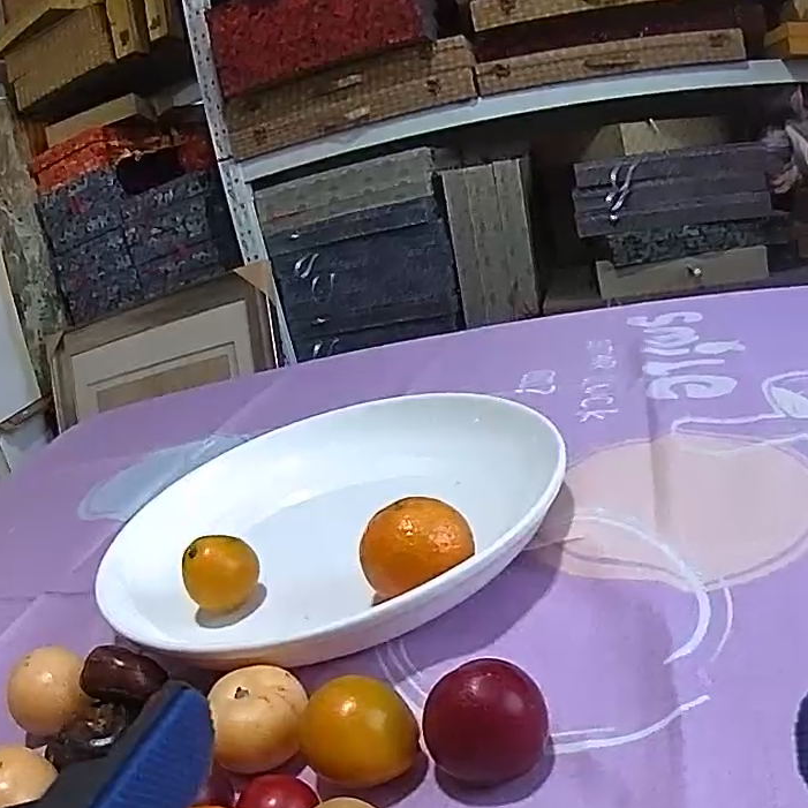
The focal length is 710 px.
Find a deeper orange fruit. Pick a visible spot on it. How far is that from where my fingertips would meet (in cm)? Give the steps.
Where the fingertips would meet: at (507, 687), depth ≈ 12.9 cm
Deeper orange fruit: at (413, 541), depth ≈ 28.4 cm
Forward = object depth - fingertip depth = 28.4 - 12.9 = 15.5 cm
Right of the fingertips ≈ -3.7 cm
Down from the fingertips ≈ -1.7 cm
Distance = √(forward² + right² + down²) = √(15.5² + (-3.7)² + (-1.7)²) = 16.0 cm
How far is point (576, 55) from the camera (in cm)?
116.5
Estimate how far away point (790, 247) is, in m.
1.32
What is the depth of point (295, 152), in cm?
130.7
